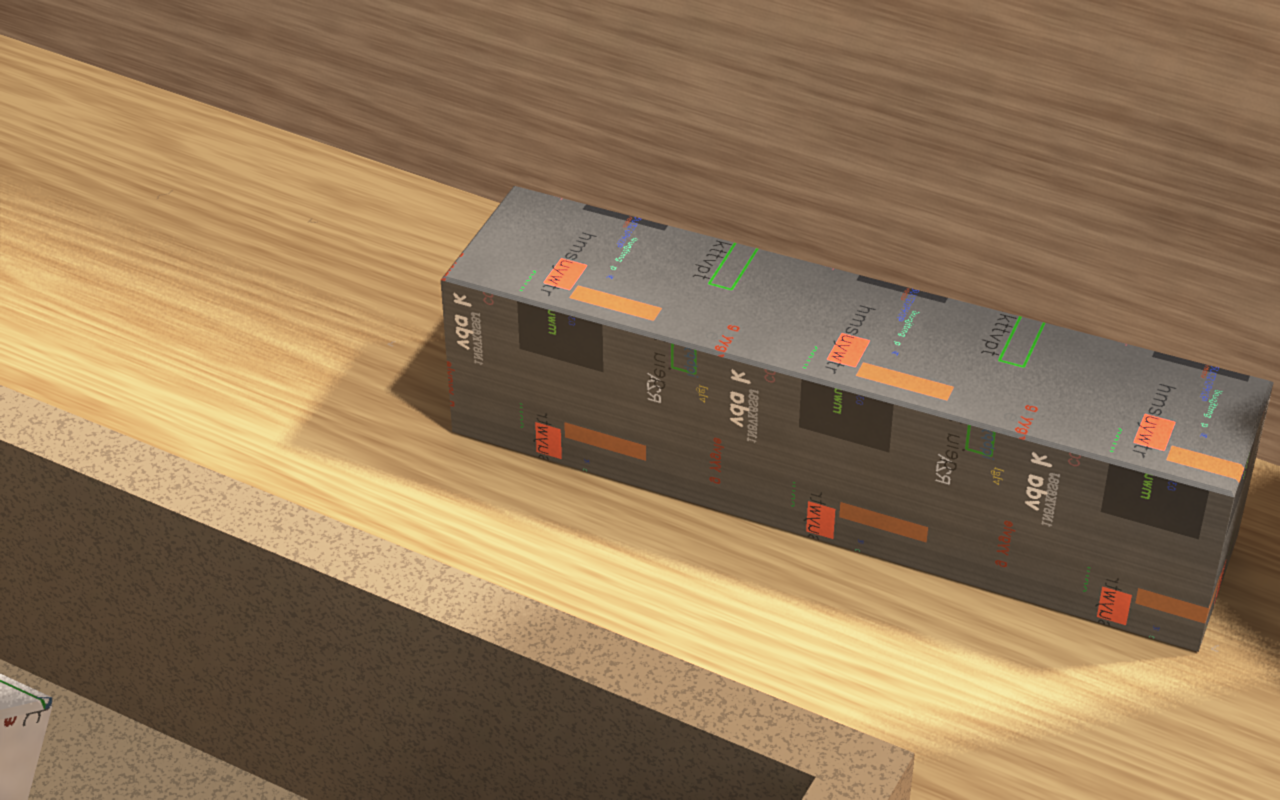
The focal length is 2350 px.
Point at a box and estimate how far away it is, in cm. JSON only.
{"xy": [856, 411], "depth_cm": 50.5}
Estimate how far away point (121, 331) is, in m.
0.592
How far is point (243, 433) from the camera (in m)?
0.564
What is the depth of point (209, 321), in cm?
59.5
